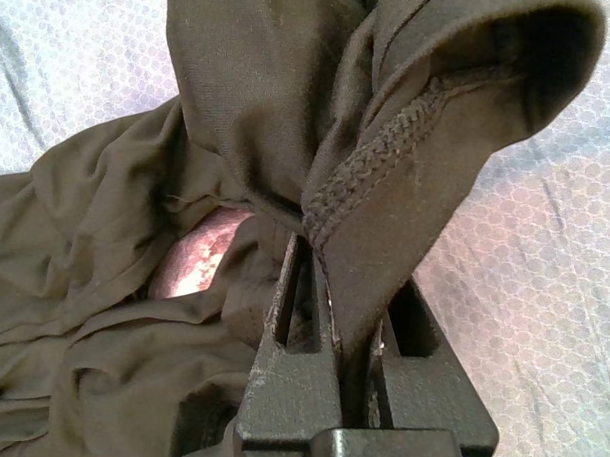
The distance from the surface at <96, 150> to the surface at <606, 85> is 27 centimeters.
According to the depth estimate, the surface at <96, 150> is 23 centimeters from the camera.
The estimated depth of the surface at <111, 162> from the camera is 21 centimeters.
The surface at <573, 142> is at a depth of 20 centimeters.
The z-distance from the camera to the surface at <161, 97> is 25 centimeters.
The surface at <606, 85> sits 21 centimeters from the camera.
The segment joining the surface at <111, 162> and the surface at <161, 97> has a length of 6 centimeters.
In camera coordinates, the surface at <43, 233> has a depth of 24 centimeters.
